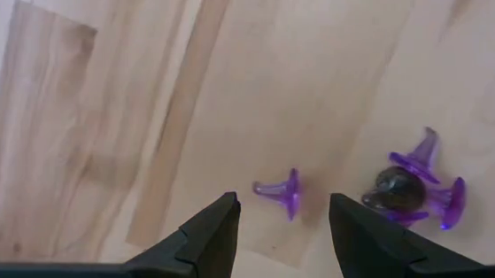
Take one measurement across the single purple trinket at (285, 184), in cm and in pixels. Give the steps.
Real size ≈ 1.7 cm
Opposite edges: (274, 199), (297, 171)
Apparent size = √((297 - 274)² + (199 - 171)²) = 36 px
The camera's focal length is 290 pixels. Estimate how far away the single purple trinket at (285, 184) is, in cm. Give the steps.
Depth = focal length · real size / apparent size = 290 · 1.7 / 36 = 13.7 cm
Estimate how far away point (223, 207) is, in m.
0.087
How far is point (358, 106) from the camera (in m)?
0.128
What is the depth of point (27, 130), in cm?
14.2
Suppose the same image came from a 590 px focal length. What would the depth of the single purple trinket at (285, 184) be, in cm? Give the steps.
Depth = focal length · real size / apparent size = 590 · 1.7 / 36 = 27.9 cm
